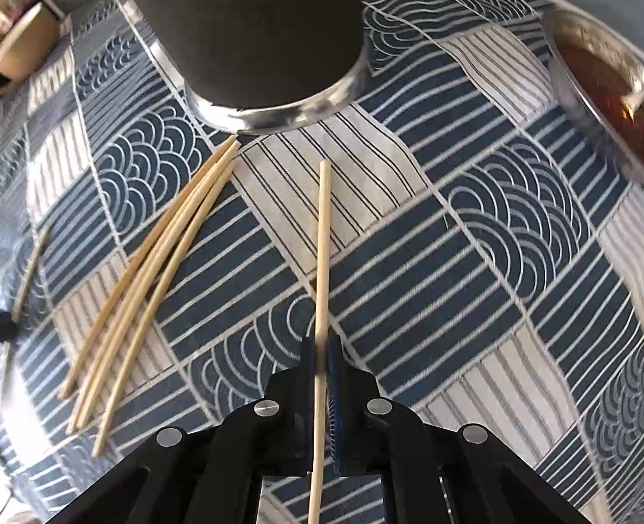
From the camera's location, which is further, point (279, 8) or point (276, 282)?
point (276, 282)

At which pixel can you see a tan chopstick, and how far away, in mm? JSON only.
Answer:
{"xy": [323, 246], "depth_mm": 130}

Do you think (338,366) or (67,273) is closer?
(338,366)

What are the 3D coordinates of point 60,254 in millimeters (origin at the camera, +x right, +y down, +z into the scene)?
(-166, -6, 148)

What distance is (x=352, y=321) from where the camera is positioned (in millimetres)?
125

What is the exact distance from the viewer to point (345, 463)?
0.214 feet

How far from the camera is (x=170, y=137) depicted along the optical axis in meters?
0.152

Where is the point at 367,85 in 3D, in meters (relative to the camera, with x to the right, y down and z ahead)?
(0.025, -0.093, 0.145)

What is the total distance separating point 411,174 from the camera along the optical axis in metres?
0.134

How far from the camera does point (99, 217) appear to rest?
0.149m

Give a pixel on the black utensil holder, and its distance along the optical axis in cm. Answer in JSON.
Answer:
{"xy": [253, 16], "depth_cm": 9.1}

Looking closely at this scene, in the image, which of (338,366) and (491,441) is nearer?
(491,441)

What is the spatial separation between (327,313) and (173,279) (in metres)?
0.075

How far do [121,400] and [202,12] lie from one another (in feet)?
0.607

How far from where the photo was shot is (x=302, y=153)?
0.141 m

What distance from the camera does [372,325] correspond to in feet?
0.407

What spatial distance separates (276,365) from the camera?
0.125 metres

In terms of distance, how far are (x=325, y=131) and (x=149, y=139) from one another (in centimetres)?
10.4

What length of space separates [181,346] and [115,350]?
43mm
